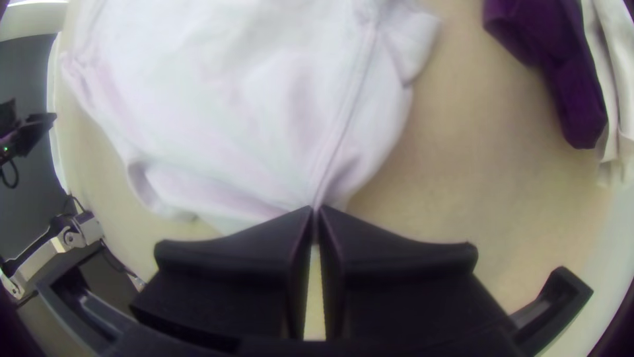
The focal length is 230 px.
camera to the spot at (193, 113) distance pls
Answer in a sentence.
The estimated depth of the spot at (193, 113) from the camera is 152 millimeters.
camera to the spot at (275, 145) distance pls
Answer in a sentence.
The estimated depth of the spot at (275, 145) from the camera is 140 millimeters.
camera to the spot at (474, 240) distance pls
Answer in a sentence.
The estimated depth of the spot at (474, 240) from the camera is 138 millimeters.
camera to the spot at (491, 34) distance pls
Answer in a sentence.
The estimated depth of the spot at (491, 34) from the camera is 101 millimeters.
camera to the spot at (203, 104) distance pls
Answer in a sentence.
The estimated depth of the spot at (203, 104) from the camera is 150 millimeters.
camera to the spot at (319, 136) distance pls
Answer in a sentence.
The estimated depth of the spot at (319, 136) from the camera is 132 millimeters.
